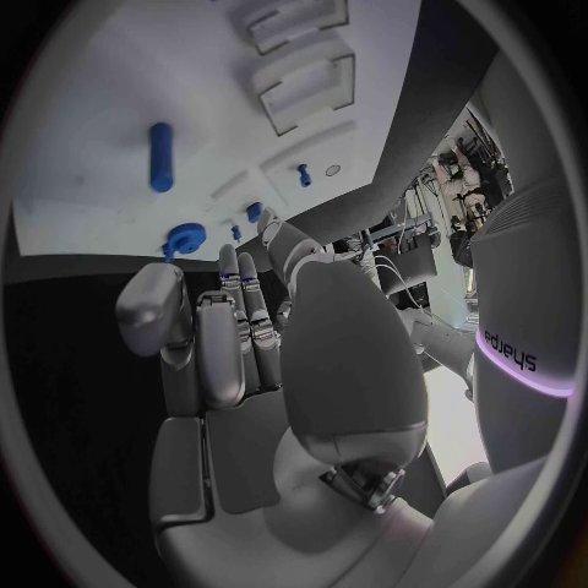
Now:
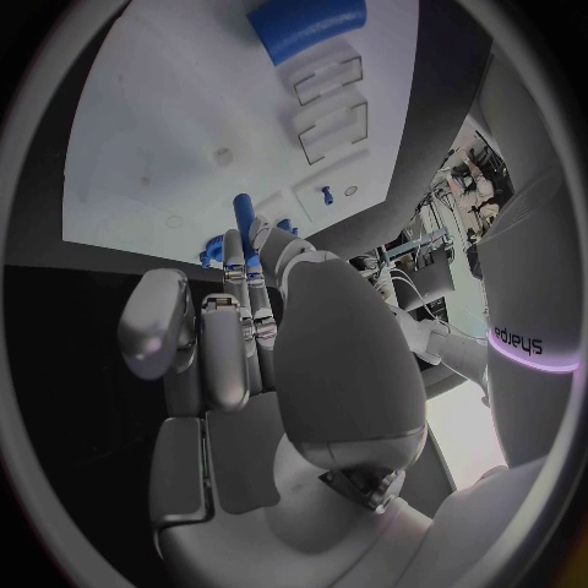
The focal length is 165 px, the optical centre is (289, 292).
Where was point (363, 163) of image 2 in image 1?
[347, 138]
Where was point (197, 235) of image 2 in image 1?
[156, 228]
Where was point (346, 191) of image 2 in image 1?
[326, 171]
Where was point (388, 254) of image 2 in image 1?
[372, 236]
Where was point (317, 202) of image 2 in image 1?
[293, 183]
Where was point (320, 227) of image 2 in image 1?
[297, 210]
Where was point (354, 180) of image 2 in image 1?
[337, 158]
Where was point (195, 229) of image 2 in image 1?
[150, 222]
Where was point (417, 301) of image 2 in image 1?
[399, 285]
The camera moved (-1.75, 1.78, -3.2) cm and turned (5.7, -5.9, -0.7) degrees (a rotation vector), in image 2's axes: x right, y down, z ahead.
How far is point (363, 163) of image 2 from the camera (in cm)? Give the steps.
In image 1: (347, 138)
Lens distortion: too large to triangulate
Depth ≈ 18.7 cm
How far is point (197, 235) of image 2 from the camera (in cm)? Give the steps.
In image 1: (156, 228)
Lens distortion: too large to triangulate
Depth ≈ 22.4 cm
